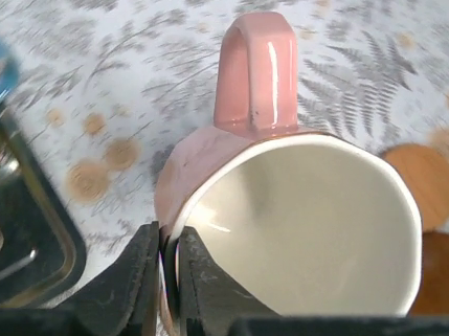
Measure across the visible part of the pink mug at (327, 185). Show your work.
True size ≈ 7.7 cm
Edges: (202, 127), (421, 230)
Size in the image = √((421 − 202)² + (230 − 127)²) = 242 px
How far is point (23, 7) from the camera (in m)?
0.43
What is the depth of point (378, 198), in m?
0.14
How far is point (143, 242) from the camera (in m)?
0.12
